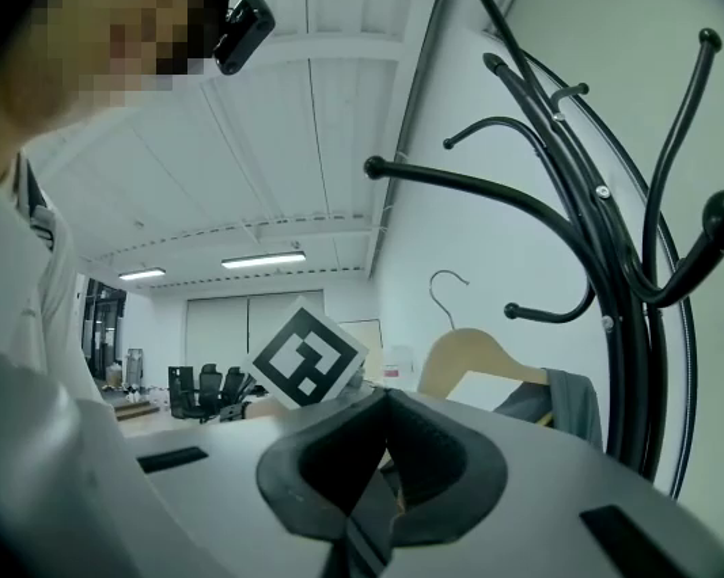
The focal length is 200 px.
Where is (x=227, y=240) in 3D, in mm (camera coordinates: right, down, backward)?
(-1761, -618, -2432)

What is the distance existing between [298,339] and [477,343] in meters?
0.169

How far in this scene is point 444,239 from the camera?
3.249 ft

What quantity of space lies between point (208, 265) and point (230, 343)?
1629 mm

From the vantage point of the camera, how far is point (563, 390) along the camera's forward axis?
0.170m

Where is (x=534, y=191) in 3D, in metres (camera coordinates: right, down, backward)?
(0.455, -0.263, -0.406)

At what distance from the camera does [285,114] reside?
1.156 metres

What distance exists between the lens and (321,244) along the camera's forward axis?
10.189 feet

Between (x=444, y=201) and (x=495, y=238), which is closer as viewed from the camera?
(x=495, y=238)

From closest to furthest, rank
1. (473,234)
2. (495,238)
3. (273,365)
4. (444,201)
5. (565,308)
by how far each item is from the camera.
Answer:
(273,365)
(565,308)
(495,238)
(473,234)
(444,201)

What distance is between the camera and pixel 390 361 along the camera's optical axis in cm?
174.0

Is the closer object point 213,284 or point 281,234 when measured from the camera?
point 281,234

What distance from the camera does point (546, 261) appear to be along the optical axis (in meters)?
0.394

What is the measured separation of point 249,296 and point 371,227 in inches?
124.71

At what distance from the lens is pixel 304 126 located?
127.3 centimetres

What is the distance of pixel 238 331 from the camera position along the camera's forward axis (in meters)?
3.865

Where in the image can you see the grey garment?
(576, 405)

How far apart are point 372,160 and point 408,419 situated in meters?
0.187
